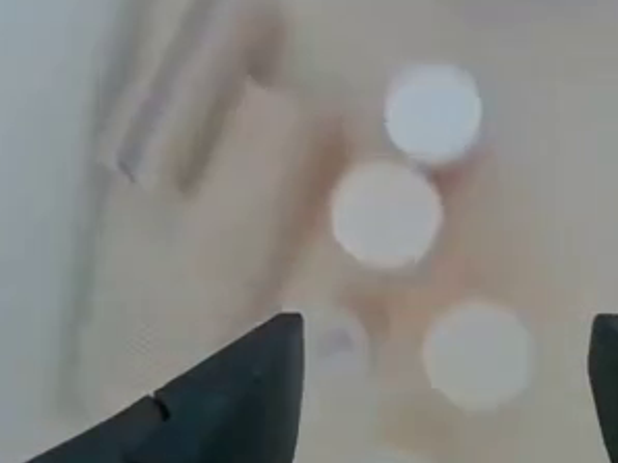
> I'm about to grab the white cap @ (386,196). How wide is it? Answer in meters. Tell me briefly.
Just about 0.048 m.
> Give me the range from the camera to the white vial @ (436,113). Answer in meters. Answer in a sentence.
It's about 0.263 m away.
